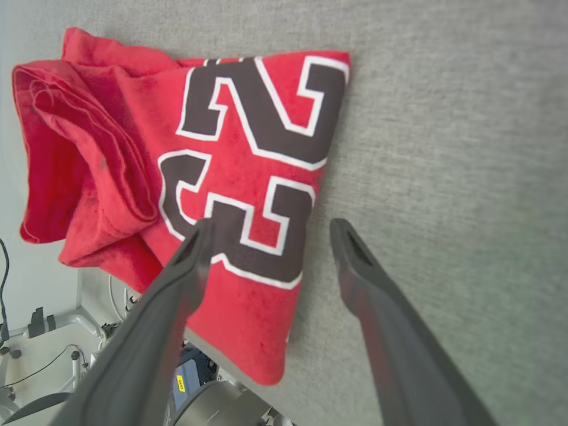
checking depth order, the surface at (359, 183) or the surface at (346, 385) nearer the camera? the surface at (359, 183)
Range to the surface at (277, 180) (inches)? around 4.4 inches
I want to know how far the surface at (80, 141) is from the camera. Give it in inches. around 5.5 inches
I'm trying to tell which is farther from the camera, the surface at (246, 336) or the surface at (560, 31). the surface at (246, 336)
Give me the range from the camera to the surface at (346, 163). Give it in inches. around 4.8 inches
